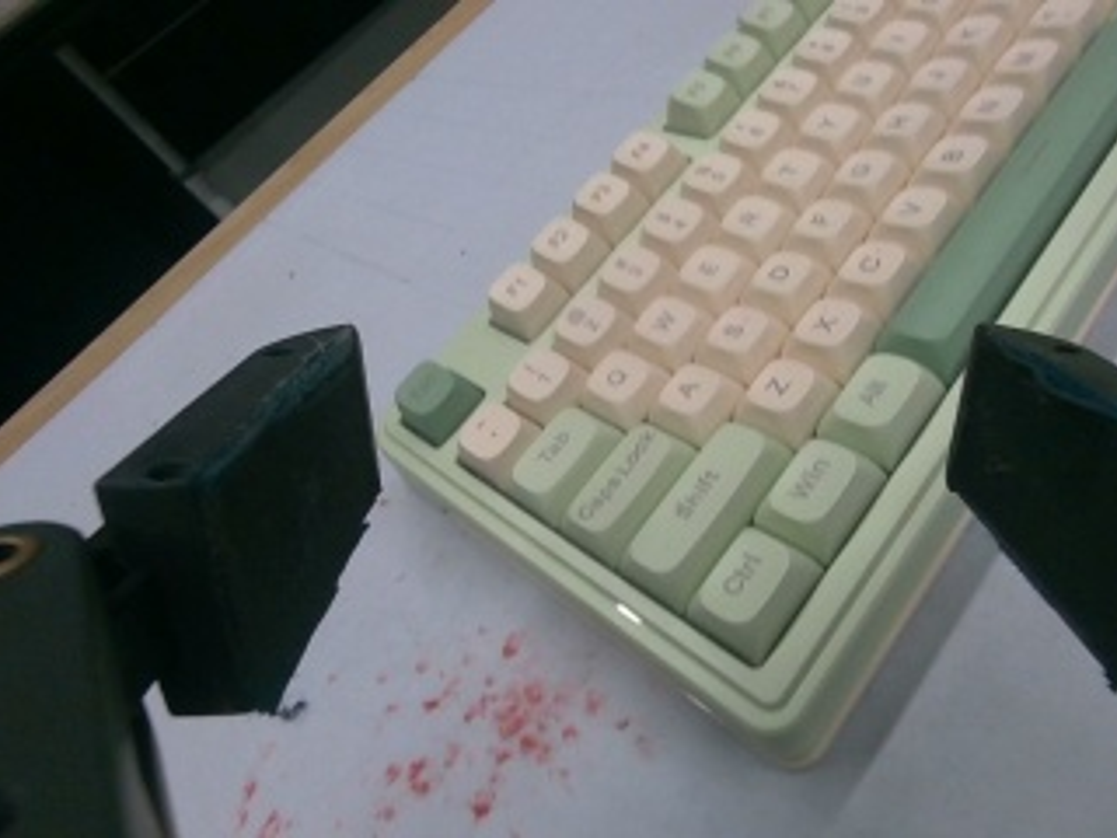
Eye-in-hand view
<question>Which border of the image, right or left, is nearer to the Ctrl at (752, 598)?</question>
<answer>Right.</answer>
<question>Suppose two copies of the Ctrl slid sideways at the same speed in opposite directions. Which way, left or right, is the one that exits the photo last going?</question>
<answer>Left.</answer>
